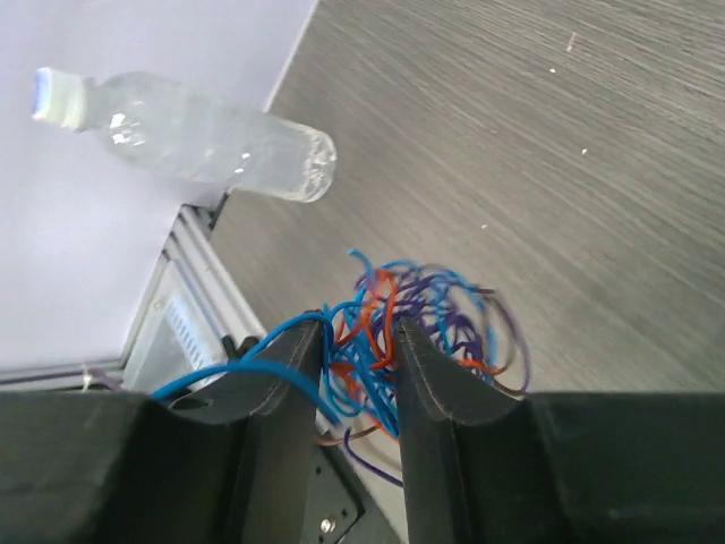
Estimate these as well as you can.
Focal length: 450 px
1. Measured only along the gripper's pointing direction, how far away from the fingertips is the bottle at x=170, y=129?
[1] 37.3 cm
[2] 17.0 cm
2
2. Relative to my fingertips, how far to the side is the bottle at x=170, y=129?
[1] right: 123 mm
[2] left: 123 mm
2
